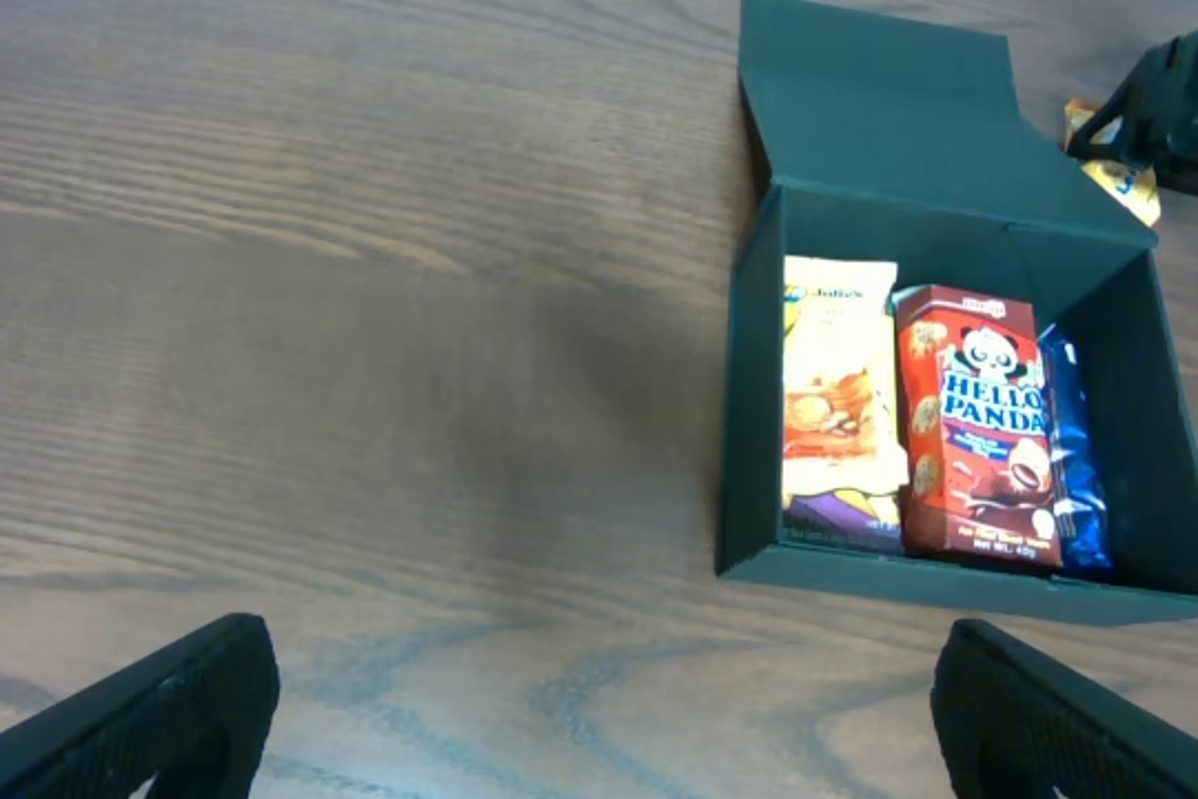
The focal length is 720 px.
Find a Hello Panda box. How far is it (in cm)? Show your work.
Pixel: (972, 365)
Opposite edges: (907, 429), (1046, 425)
Apparent span = sqrt((1046 - 907)^2 + (429 - 425)^2) = 139 px
Physical span: about 6.7 cm
Depth = focal length * physical span / apparent span = 720 * 6.7 / 139 = 34.7 cm
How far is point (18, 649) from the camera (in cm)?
31.0
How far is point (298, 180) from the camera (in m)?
0.417
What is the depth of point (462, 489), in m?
0.357
